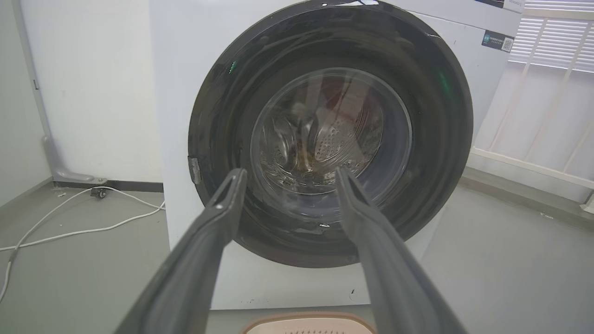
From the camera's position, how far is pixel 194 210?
45.0cm

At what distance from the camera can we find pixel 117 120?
958 millimetres

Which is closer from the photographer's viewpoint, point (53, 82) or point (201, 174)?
point (201, 174)

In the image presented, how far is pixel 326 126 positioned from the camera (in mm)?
460

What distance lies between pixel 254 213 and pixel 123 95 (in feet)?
2.831

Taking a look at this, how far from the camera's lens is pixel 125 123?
96.9 centimetres

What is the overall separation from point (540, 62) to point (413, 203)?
65.13 inches

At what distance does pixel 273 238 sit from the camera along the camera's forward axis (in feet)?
1.542

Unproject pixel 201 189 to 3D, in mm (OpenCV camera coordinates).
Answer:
(-166, 51, 400)

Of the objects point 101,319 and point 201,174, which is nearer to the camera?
point 201,174

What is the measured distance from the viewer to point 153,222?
91.5cm

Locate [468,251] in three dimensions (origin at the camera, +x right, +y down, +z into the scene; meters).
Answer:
(0.699, 0.373, 0.911)

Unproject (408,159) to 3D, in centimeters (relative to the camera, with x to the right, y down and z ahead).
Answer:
(21.9, -0.2, 44.6)

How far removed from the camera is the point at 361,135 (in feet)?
1.555

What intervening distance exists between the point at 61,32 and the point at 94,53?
12.1 centimetres

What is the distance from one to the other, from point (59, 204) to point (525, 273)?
6.264ft

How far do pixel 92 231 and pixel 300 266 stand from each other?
841mm

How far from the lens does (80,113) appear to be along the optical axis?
3.010 ft

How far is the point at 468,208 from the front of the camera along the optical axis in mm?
1234

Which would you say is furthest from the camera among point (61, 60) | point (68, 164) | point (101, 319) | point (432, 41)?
point (68, 164)

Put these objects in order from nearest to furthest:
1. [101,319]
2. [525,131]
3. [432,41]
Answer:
[432,41], [101,319], [525,131]

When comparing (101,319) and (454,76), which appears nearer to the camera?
(454,76)

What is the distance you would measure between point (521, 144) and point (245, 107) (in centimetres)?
199.0
